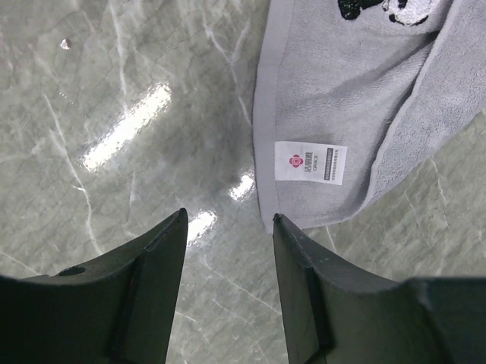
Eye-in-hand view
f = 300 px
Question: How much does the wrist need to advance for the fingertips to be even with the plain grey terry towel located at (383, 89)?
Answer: about 111 millimeters

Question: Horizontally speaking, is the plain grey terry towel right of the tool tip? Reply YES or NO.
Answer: YES

